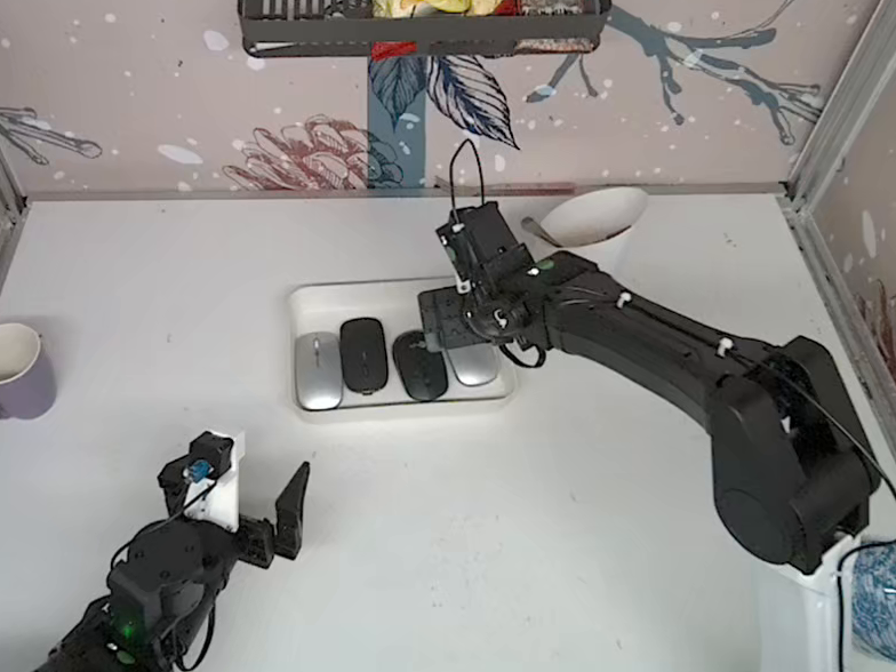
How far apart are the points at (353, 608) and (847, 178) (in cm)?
90.2
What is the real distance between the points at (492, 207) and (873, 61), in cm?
65.0
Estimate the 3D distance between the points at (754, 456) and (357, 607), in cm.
47.8
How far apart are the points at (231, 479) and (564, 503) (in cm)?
39.7
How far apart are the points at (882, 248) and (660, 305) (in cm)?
66.1
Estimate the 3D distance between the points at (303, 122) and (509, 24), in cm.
38.4
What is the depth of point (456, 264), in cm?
80.0
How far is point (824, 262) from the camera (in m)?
1.205
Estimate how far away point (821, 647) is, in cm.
59.3
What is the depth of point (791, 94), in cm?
118.5
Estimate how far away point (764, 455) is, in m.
0.525
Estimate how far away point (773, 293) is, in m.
1.112
